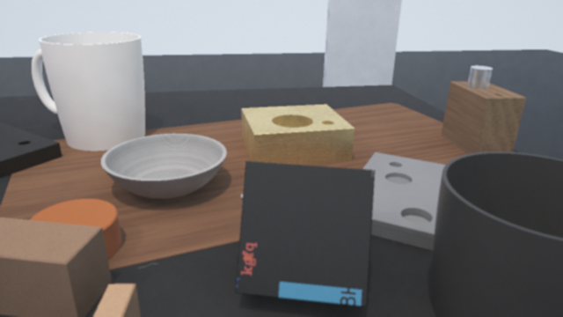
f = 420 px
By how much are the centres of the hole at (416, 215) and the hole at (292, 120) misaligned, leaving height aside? 17.0 cm
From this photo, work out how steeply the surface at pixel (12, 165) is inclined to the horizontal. 90 deg
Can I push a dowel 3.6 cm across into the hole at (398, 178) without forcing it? no
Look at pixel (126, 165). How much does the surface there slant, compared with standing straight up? 40 deg
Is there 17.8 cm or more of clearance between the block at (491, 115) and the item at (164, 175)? yes
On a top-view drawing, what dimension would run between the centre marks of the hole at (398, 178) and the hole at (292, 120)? 12.3 cm
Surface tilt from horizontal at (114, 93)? 86 deg
